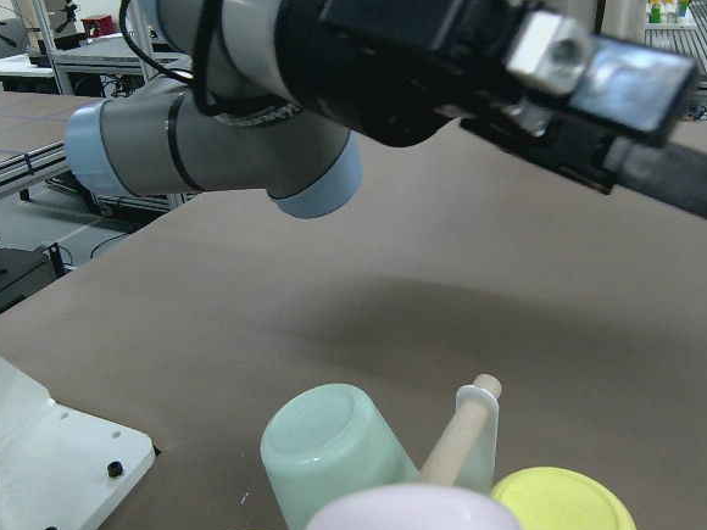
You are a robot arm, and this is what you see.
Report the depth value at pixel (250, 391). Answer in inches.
About 20.5 in

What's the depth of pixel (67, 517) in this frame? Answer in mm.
About 401 mm

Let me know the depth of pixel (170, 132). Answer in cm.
About 34.1 cm

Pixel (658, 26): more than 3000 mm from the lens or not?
No

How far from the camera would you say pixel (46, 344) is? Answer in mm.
About 602 mm

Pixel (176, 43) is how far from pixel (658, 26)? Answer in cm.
About 249.3 cm

